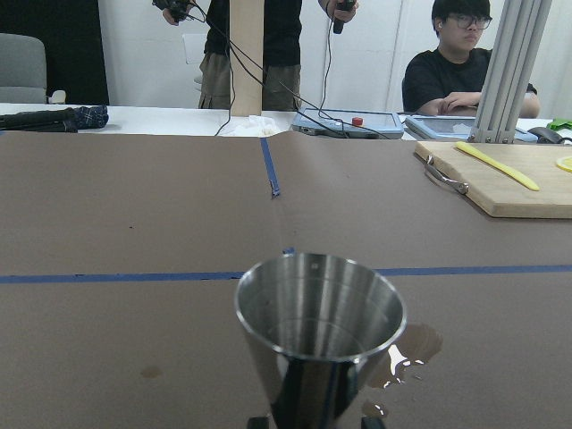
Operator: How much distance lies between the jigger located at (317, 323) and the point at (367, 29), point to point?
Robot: approximately 256 centimeters
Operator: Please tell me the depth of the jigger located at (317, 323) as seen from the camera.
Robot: approximately 15 centimeters
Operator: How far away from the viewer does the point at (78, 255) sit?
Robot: approximately 35 centimeters
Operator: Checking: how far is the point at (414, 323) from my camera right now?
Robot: approximately 29 centimeters
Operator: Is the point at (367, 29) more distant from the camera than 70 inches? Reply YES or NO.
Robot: YES
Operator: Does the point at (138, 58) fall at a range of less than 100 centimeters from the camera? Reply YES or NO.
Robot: NO
